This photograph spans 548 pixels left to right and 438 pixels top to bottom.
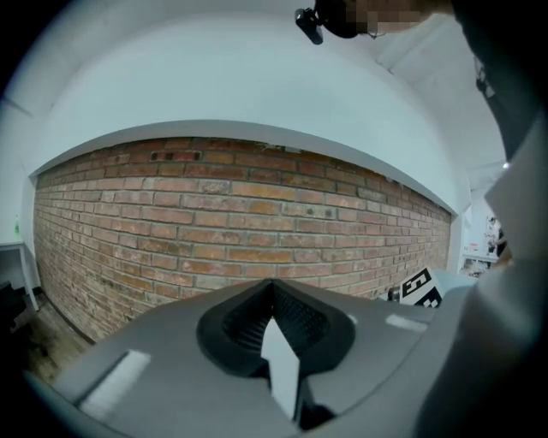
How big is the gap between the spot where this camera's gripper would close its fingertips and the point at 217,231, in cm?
37.2

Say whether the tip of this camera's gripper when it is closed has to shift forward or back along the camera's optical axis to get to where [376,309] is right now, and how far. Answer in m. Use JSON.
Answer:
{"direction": "back", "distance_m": 0.063}

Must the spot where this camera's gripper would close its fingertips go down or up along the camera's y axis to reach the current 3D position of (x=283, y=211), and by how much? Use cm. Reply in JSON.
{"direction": "up", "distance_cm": 7.6}

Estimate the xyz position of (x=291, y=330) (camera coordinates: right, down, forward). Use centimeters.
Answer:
(1.4, 8.5, 7.8)

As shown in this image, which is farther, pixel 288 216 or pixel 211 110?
pixel 288 216

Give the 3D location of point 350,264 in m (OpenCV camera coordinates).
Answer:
(0.355, 0.215, 0.523)

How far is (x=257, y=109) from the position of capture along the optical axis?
31.6 centimetres

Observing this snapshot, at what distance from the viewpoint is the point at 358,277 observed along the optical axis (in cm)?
53.2

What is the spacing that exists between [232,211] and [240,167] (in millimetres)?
165

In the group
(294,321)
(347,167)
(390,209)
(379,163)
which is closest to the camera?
(294,321)

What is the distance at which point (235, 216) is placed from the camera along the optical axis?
0.438m

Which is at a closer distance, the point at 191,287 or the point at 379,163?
the point at 191,287

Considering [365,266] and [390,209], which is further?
[390,209]

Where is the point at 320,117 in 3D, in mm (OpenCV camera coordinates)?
(159, -337, 354)

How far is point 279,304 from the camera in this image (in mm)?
93

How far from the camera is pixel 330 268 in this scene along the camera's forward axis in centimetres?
50.1

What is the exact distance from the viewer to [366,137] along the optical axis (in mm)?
393

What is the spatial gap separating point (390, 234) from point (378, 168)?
0.381m

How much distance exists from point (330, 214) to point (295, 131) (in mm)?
341

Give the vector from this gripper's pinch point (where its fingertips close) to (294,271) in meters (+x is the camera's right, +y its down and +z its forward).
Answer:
(0.075, 0.153, 0.362)

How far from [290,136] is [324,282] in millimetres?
574

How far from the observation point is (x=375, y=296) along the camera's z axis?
1.841ft

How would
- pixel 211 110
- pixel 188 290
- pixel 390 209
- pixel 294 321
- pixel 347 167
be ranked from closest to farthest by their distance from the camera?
pixel 294 321 → pixel 211 110 → pixel 188 290 → pixel 347 167 → pixel 390 209

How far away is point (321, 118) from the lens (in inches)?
13.96

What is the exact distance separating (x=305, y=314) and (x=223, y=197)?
43.5 centimetres

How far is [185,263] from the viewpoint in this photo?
1.308 ft

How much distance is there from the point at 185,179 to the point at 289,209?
0.401 meters
